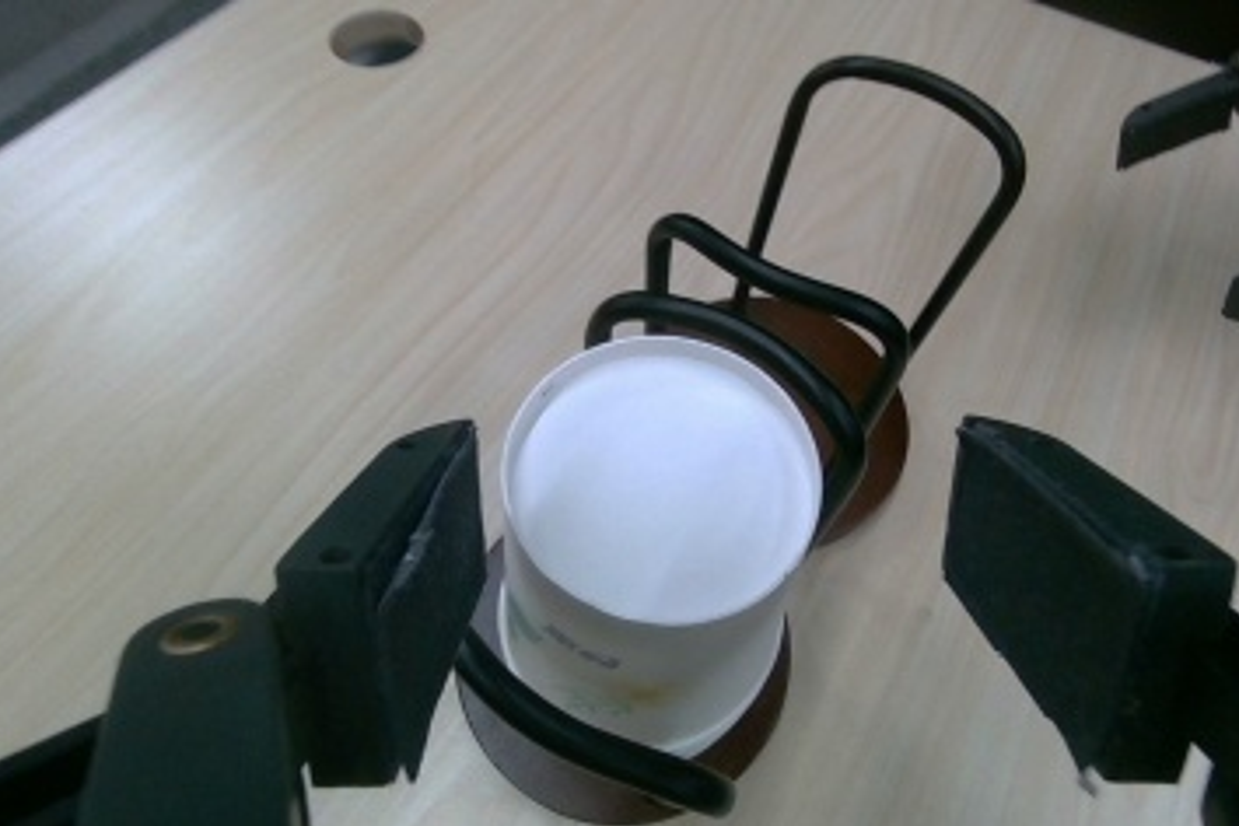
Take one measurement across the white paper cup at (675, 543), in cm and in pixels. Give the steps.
Real size ≈ 5.1 cm
Edges: (505, 492), (790, 578)
Apparent size = √((790 - 505)² + (578 - 492)²) = 298 px
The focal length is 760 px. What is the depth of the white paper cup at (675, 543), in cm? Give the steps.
Distance = focal length · real size / apparent size = 760 · 5.1 / 298 = 13.0 cm
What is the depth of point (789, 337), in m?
0.30
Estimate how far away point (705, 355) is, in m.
0.15
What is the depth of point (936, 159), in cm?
37.7
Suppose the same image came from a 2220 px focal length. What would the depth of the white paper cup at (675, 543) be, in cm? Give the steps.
Distance = focal length · real size / apparent size = 2220 · 5.1 / 298 = 38.0 cm
